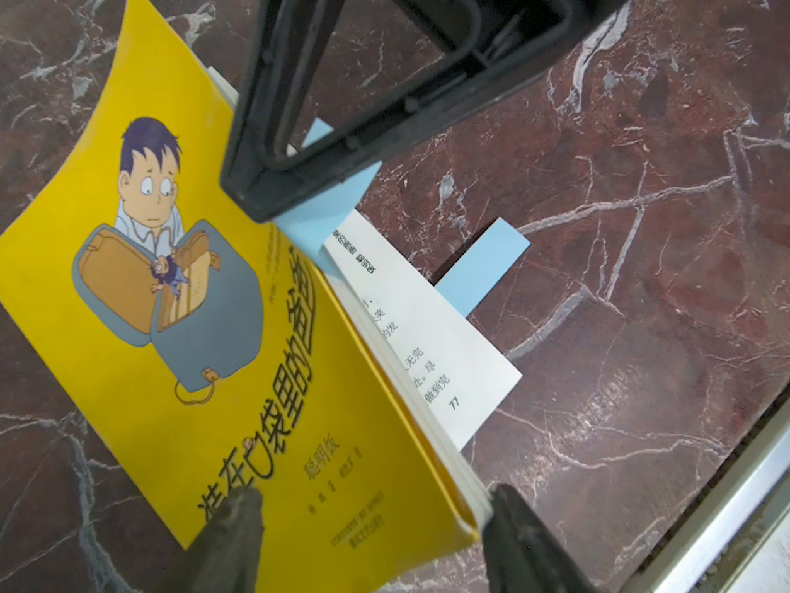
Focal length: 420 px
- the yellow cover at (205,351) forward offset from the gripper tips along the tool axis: 72 millimeters
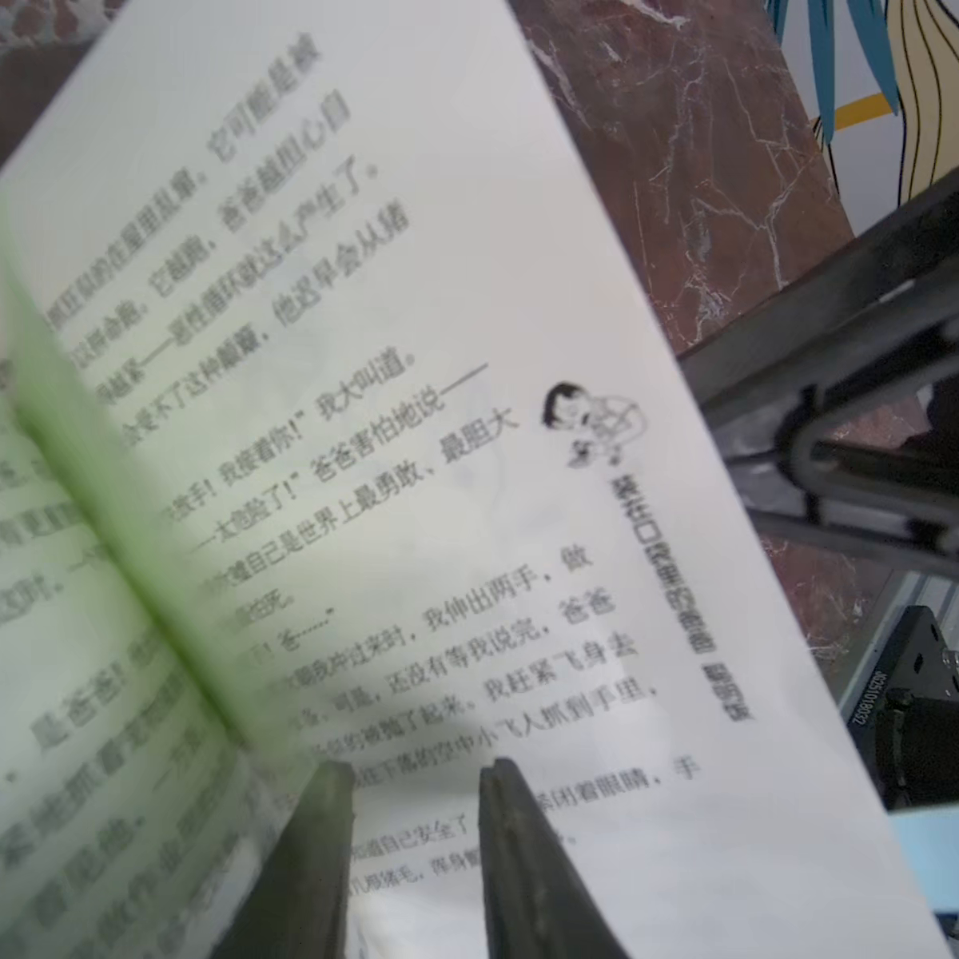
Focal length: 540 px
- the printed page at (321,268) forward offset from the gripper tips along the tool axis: 22 millimeters
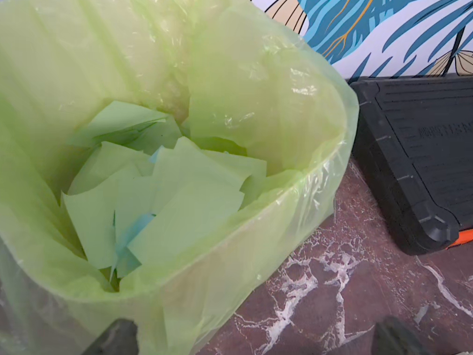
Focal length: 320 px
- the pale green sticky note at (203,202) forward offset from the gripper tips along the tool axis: 152 millimeters
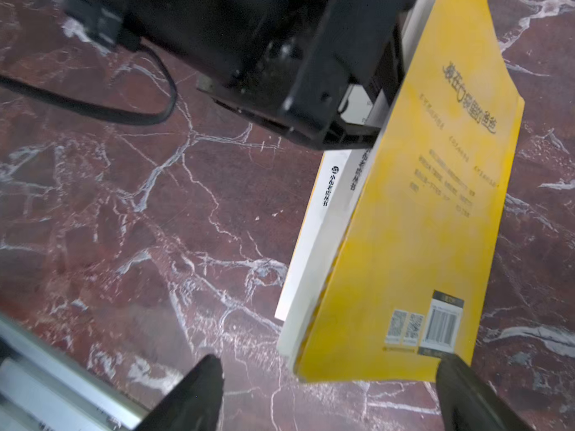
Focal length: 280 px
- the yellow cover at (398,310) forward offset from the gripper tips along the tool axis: 49 millimeters
